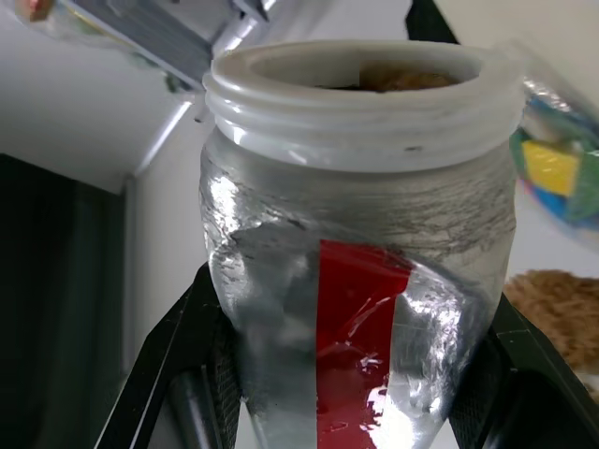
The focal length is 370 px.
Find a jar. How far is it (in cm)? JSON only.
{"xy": [358, 208], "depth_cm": 5.3}
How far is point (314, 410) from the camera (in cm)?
6.7
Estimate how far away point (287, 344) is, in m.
0.060
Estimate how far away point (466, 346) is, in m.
0.060
